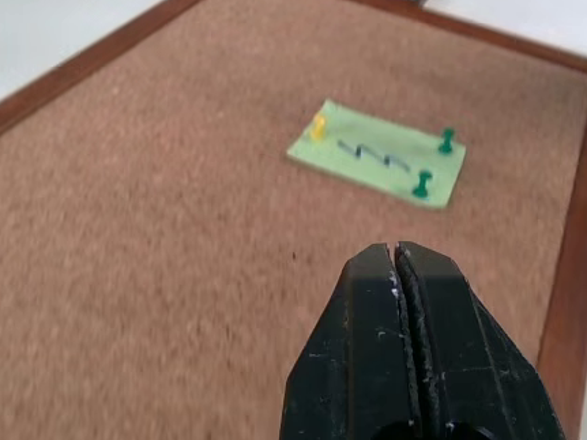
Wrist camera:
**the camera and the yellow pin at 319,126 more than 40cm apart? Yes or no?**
no

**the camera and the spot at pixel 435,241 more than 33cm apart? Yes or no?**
no

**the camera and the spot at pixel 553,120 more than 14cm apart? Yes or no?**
yes

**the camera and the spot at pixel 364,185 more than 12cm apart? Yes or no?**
yes

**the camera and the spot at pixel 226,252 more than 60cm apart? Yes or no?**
no

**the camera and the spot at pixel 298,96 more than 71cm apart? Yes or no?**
no

